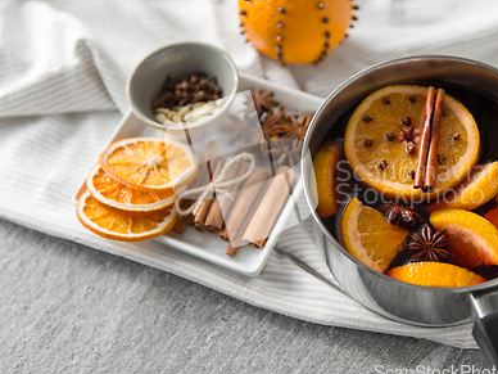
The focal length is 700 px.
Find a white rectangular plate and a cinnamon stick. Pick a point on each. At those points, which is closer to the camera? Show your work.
White rectangular plate: at (212, 240), depth ≈ 45.6 cm
Cinnamon stick: at (425, 140), depth ≈ 41.3 cm
Depths: 41.3 < 45.6
Closer to the camera: cinnamon stick
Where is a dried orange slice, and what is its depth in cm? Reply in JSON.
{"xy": [392, 148], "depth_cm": 42.1}
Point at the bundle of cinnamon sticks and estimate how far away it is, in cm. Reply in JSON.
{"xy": [240, 203], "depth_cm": 45.8}
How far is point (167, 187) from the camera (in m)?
0.45
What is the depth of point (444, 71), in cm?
42.4
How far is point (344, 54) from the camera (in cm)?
52.0
